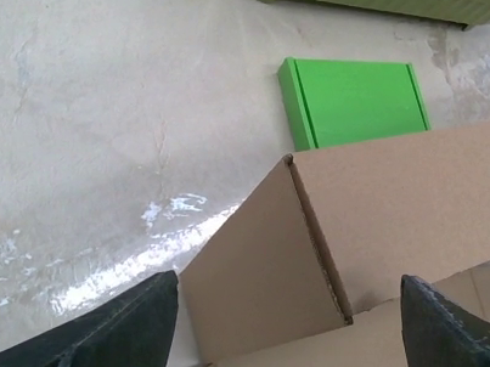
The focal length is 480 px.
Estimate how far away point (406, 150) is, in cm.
19.5
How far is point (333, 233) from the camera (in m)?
0.16
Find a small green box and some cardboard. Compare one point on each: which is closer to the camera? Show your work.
Small green box: at (338, 102), depth ~ 38.4 cm
Cardboard: at (317, 249), depth ~ 16.4 cm
Depths: 16.4 < 38.4
Answer: cardboard
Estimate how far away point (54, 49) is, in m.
0.31
